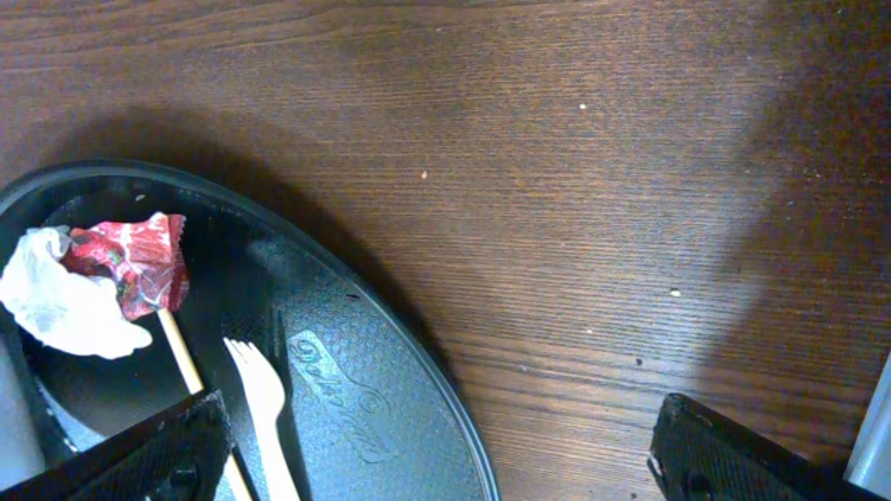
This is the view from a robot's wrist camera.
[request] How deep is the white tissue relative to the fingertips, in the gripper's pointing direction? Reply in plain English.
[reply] Projected onto the approach axis, the distance from the fingertips to the white tissue comes to 5.2 in.
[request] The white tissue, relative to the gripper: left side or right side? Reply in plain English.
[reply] In this image, the white tissue sits on the gripper's left.
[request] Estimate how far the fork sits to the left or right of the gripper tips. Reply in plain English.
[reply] Relative to the jaws, the side-to-side position of the fork is 3.9 in left.
